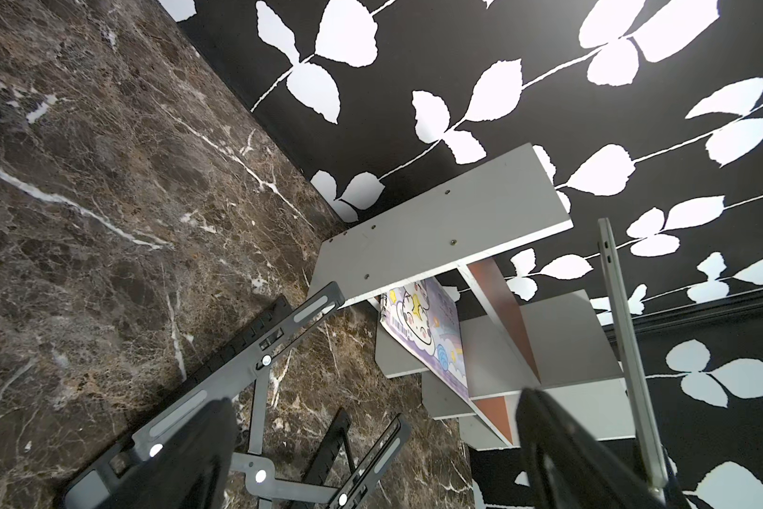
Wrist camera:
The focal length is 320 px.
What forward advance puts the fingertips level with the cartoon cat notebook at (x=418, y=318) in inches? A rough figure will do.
13
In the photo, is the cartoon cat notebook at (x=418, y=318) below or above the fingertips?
above
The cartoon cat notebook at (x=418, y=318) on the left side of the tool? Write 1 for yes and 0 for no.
0
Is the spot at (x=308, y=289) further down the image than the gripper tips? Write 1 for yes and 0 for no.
0
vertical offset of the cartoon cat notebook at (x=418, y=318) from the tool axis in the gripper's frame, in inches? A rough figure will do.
down: 10
